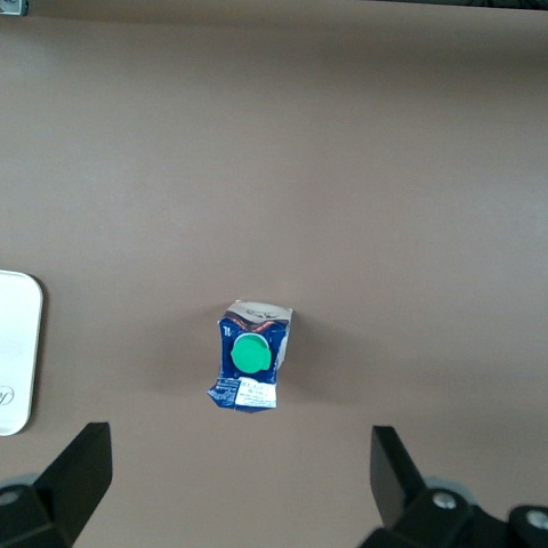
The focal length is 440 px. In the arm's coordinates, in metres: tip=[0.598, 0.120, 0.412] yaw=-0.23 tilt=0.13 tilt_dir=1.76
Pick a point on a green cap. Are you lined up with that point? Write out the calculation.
Green cap: at (250, 353)
Where the gripper would land: (274, 344)
Gap right in the image ~ -0.020 m
Gap up in the image ~ -0.007 m
Image right, in the arm's axes = (cos(yaw), sin(yaw)) = (cos(-0.23), sin(-0.23)) = (0.974, -0.228)
Image up, in the arm's axes = (-sin(yaw), cos(yaw)) = (0.228, 0.974)
Move = gap right * image right + gap up * image up = -0.020 * (0.974, -0.228) + (-0.007) * (0.228, 0.974) = (-0.021, -0.002) m
Goal = tip + move = (0.598, 0.120) + (-0.021, -0.002) = (0.577, 0.118) m
Distance to move = sqrt((-0.021)**2 + (-0.002)**2) = 0.021 m
Lined up (within 0.02 m)? 0.021 >= 0.02, so no
